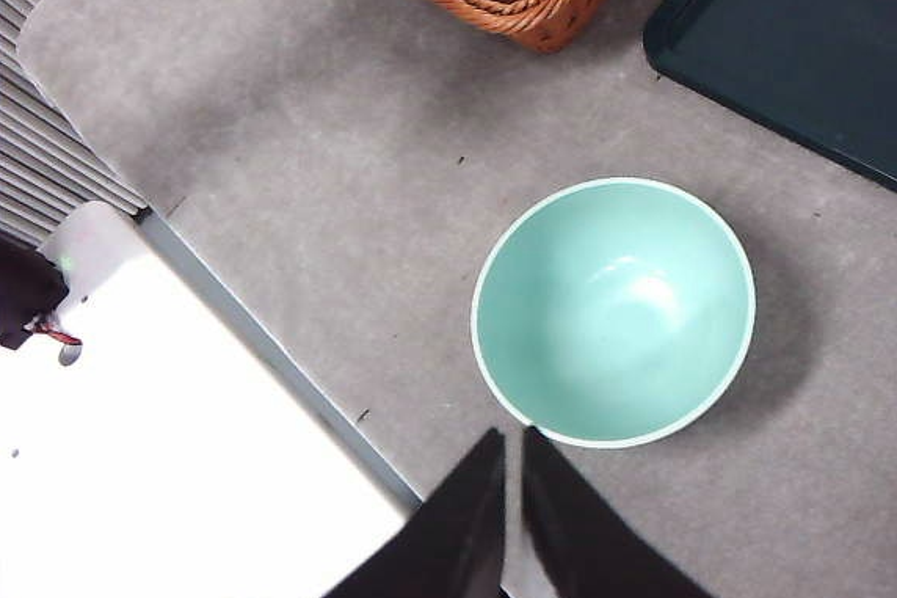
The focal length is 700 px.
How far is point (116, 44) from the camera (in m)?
0.589
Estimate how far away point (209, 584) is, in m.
0.372
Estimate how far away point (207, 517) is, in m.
0.388
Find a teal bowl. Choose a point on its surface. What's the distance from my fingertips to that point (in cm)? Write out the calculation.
Where the fingertips would meet: pixel (515, 450), depth ~ 12.3 cm
Teal bowl: pixel (613, 299), depth ~ 35.3 cm
Ahead = object depth - fingertip depth = 35.3 - 12.3 = 23.0 cm
Right of the fingertips ~ 5.1 cm
Down from the fingertips ~ -2.0 cm
Distance = sqrt(ahead**2 + right**2 + down**2) = sqrt(23.0**2 + 5.1**2 + (-2.0)**2) = 23.6 cm
